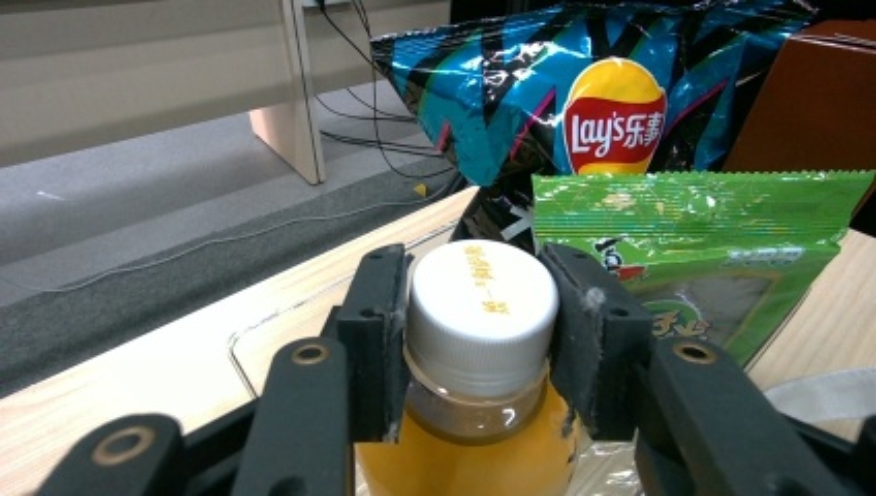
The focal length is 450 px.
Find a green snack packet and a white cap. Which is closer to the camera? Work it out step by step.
Green snack packet: pixel (715, 242), depth: about 15.6 cm
White cap: pixel (484, 298), depth: about 7.8 cm
Compare the depths: 7.8 < 15.6
Closer: white cap
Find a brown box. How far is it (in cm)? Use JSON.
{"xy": [806, 131], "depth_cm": 16.9}
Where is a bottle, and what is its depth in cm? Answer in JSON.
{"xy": [490, 428], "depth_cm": 7.7}
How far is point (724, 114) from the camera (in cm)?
19.2
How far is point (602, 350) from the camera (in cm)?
7.2
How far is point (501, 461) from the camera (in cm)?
7.8
